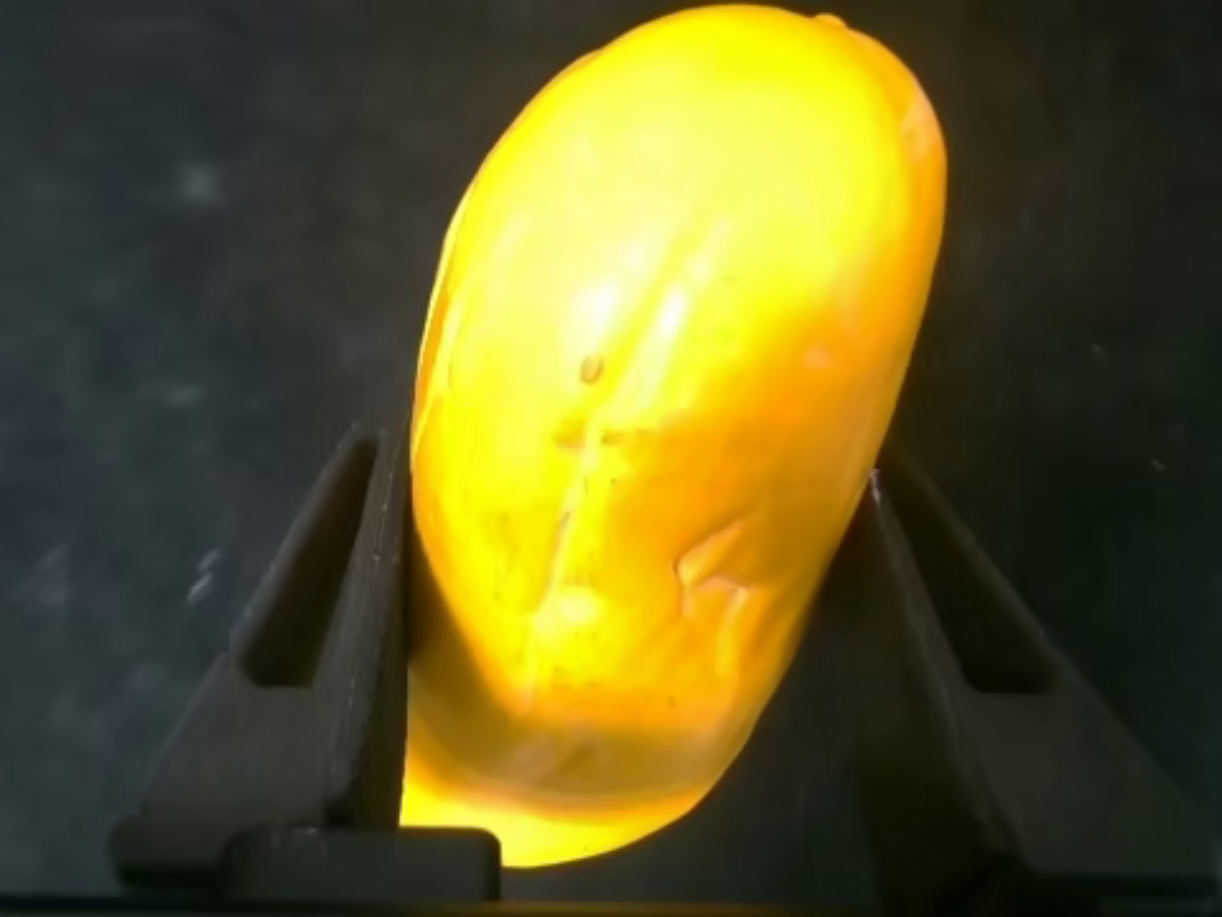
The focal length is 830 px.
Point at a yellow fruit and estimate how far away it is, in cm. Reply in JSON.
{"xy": [693, 243], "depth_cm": 8.6}
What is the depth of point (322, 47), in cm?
12.6
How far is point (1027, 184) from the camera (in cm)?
13.0
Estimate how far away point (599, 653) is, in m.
0.099
